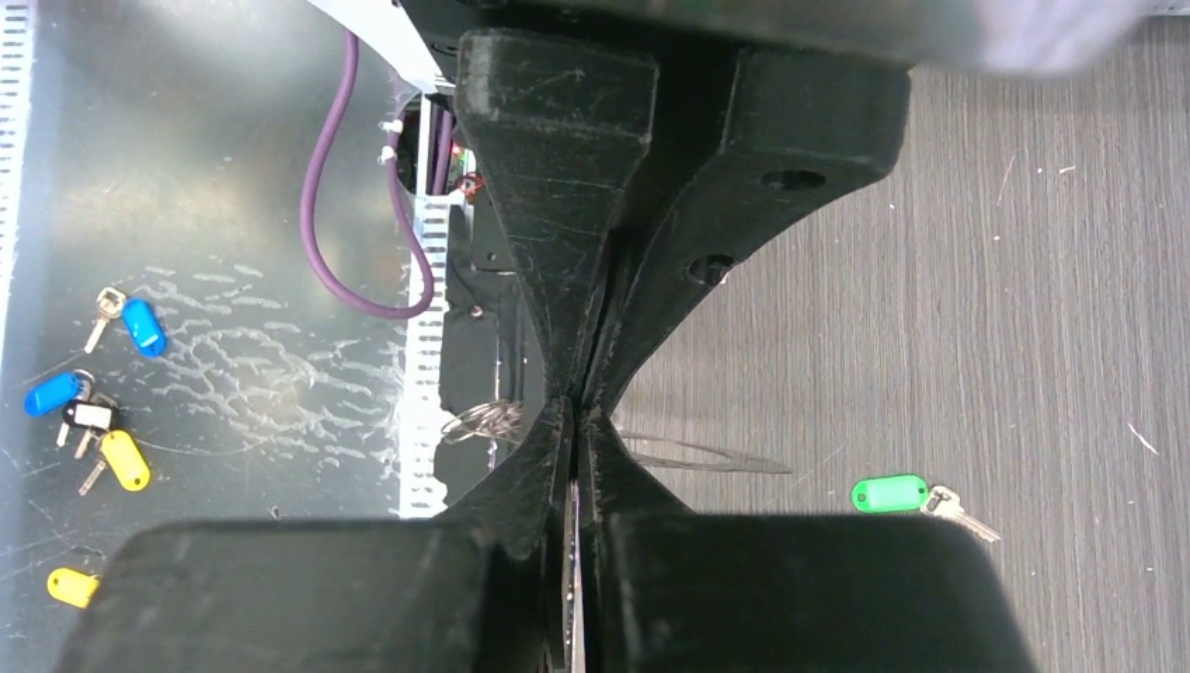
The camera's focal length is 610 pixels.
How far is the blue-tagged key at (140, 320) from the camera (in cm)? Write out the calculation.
Real size ≈ 5.0 cm
Opposite edges: (129, 299), (158, 355)
Size in the image = √((158 - 129)² + (355 - 299)²) = 63 px
Distance = focal length · real size / size in the image = 610 · 5.0 / 63 = 48.4 cm
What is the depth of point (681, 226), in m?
0.094
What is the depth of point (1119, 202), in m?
0.409
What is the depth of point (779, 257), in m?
0.428
